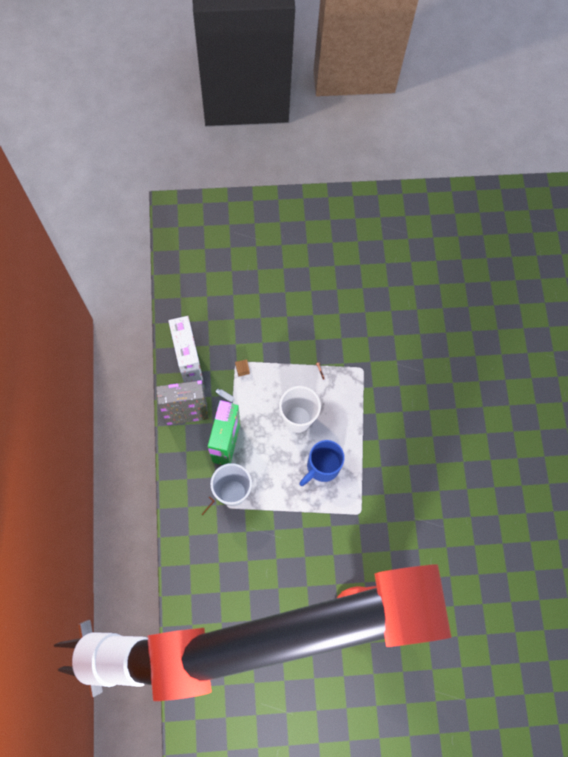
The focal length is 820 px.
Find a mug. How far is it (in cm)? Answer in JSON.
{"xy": [324, 462], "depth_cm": 167.9}
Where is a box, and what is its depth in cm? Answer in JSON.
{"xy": [186, 350], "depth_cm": 154.6}
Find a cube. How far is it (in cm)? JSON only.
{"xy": [242, 368], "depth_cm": 171.1}
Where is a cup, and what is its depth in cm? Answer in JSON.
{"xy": [231, 484], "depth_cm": 166.0}
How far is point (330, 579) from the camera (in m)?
1.617
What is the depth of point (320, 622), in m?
0.999
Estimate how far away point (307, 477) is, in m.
1.600
